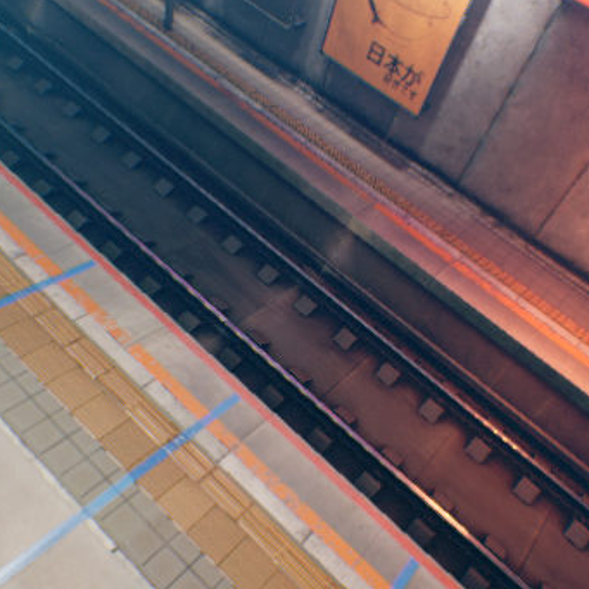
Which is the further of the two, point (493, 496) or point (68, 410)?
point (493, 496)

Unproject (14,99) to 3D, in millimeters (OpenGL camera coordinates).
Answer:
(-6023, 4175, -12635)

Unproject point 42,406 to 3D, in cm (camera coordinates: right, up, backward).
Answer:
(-296, -135, -663)

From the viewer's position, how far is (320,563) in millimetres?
6116

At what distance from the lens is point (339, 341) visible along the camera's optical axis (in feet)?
33.3

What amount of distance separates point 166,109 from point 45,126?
2.56m

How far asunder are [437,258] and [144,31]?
8.88 m

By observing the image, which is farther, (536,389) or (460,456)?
(536,389)

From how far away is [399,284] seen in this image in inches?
424

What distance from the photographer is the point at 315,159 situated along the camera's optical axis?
11.9 metres

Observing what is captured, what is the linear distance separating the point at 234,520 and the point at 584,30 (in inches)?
378

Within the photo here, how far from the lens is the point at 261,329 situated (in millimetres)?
9933

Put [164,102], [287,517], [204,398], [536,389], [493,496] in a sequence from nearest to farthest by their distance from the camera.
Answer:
1. [287,517]
2. [204,398]
3. [493,496]
4. [536,389]
5. [164,102]

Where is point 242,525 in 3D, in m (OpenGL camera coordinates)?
(-0.58, -2.66, -6.20)

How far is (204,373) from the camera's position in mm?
7512

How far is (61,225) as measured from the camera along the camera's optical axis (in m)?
8.72

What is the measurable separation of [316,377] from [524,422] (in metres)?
3.87

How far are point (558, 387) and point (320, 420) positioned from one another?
4334mm

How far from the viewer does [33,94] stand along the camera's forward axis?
42.5ft

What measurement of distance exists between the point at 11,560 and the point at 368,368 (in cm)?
623

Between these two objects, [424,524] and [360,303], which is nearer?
[424,524]

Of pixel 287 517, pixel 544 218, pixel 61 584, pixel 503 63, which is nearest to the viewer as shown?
pixel 61 584

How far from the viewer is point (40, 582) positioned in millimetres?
5350
